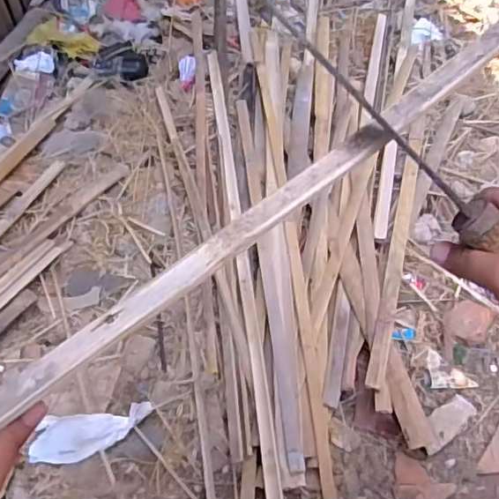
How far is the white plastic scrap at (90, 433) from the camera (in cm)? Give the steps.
Edge pixels: (36, 428), (152, 412)
Actual span ≈ 15.8 cm
Apparent span = √((152 - 36)² + (428 - 412)²) = 117 px
Focal length ≈ 560 px
Distance = focal length · actual span / apparent span = 560 · 15.8 / 117 = 75.6 cm
